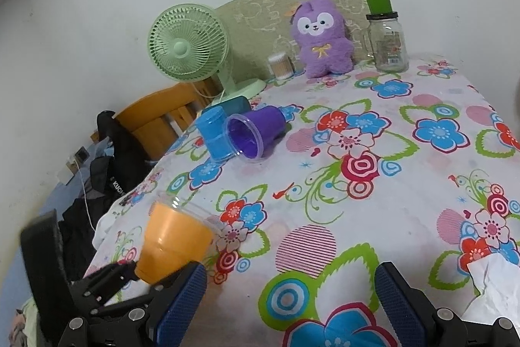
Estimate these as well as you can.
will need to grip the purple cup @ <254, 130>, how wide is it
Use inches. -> I'd say 3.6 inches.
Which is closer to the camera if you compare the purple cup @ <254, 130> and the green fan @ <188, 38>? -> Should be the purple cup.
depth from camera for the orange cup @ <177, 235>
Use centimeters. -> Around 19.0 centimeters.
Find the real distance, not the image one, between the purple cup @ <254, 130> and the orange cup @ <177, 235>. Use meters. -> roughly 0.184 meters
